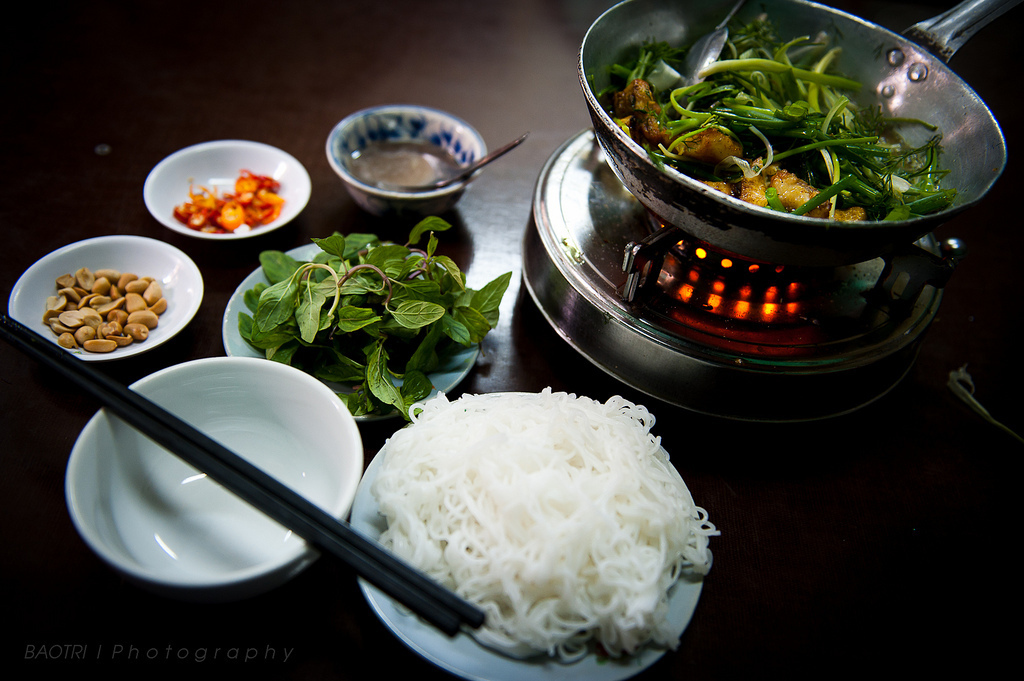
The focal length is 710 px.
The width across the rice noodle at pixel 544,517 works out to 0.13 meters.
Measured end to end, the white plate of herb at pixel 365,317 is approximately 0.13 meters.
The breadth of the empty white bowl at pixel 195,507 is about 0.12 meters.
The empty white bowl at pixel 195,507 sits 0.30 meters from the camera.
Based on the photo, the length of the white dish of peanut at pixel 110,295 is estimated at 0.10 meters.
